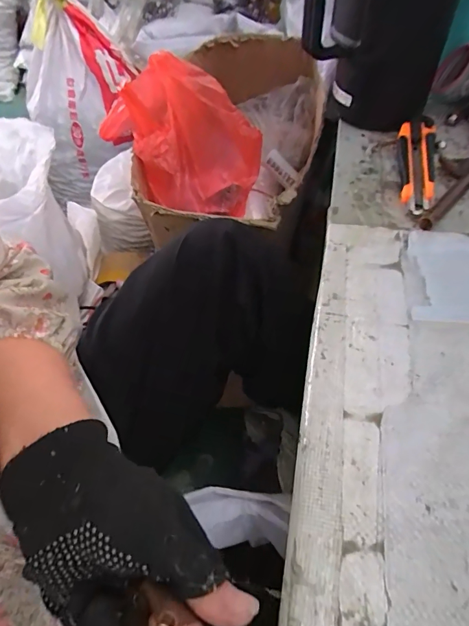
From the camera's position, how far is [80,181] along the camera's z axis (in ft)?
3.58

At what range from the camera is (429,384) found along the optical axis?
279mm

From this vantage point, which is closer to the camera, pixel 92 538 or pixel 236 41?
pixel 92 538

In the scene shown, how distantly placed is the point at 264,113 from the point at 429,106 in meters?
0.37

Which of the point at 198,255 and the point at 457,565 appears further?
the point at 198,255

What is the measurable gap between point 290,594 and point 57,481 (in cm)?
13.6

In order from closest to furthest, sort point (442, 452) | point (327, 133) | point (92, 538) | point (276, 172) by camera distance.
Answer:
point (92, 538) < point (442, 452) < point (327, 133) < point (276, 172)

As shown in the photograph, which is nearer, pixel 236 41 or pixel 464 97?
pixel 464 97

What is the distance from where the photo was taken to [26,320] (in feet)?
0.90

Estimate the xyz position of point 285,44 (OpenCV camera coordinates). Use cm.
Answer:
(9.1, -47.8, 69.8)

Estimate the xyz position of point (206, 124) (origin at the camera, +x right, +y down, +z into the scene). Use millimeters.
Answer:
(-46, -308, 639)

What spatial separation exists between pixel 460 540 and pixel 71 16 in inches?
45.30

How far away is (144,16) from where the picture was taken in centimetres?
195.4

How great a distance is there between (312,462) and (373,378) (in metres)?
0.07

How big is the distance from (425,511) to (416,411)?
0.06m

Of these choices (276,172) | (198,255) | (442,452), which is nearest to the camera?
(442,452)

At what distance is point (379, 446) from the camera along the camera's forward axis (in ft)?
0.82

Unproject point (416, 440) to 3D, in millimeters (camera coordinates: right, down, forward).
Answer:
(119, 83, 255)

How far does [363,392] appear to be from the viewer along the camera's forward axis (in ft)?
0.89

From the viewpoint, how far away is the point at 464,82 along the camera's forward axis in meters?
0.45

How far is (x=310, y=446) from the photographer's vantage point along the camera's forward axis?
0.25 metres

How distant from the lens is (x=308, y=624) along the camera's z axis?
0.20 meters

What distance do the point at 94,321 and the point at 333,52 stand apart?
1.267 ft
